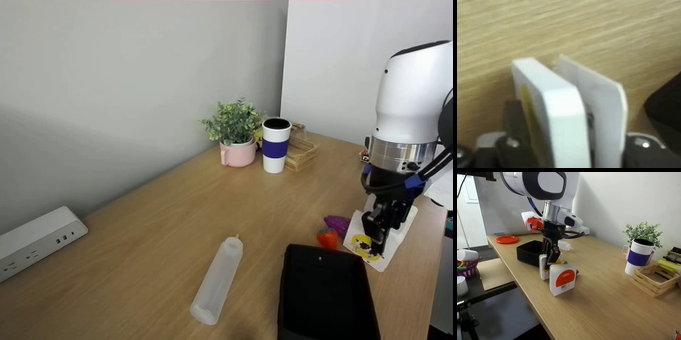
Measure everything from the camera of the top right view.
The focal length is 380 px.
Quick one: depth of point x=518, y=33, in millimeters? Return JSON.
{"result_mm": 220}
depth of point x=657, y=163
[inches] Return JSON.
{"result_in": 4.8}
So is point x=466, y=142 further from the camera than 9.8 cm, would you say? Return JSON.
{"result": true}
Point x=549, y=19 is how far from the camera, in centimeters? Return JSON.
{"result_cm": 22.2}
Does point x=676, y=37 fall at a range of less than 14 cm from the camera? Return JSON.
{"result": false}
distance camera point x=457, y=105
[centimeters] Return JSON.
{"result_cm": 21.9}
